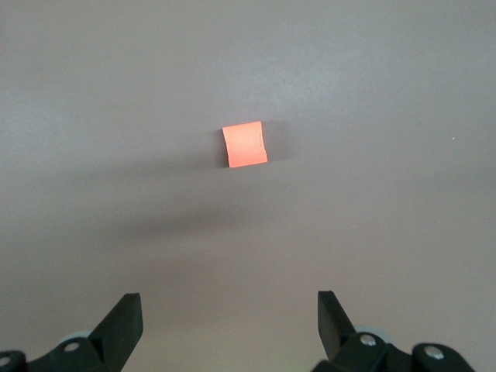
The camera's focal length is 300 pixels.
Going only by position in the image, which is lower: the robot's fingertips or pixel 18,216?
The robot's fingertips
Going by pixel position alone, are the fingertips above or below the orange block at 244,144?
Below
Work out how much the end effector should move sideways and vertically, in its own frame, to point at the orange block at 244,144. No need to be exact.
Right by 0.01 m, up by 0.09 m
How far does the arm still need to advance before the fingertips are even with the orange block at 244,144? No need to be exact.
Around 0.32 m
